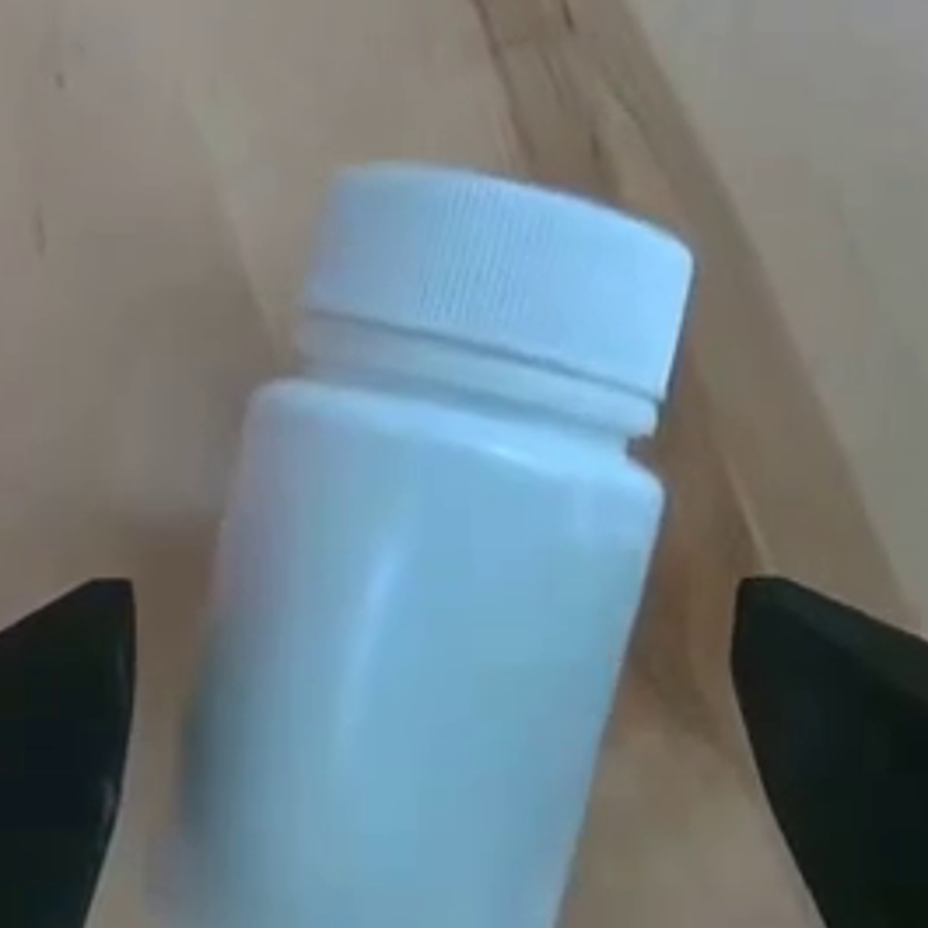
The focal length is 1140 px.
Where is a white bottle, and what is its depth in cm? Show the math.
Position in the image: (442, 502)
Edges: (217, 556), (624, 645)
Apparent span = sqrt((624 - 217)^2 + (645 - 556)^2) = 417 px
Actual span ≈ 3.7 cm
Distance from the camera = focal length * actual span / apparent span = 1140 * 3.7 / 417 = 10.1 cm
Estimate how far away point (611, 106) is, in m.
0.129
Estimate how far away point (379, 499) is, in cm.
9.5
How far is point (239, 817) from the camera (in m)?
0.097
